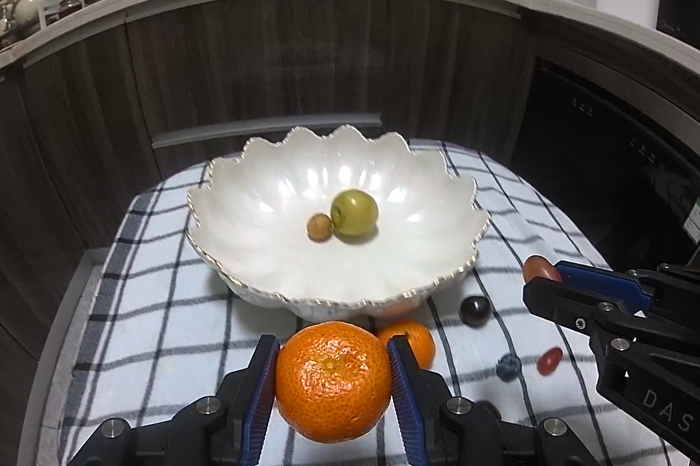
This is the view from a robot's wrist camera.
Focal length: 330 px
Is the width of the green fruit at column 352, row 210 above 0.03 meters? yes
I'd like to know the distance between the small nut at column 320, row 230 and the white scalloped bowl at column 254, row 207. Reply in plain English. Approximately 0.088 meters.
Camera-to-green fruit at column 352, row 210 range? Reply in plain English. The green fruit at column 352, row 210 sits about 0.316 meters away.
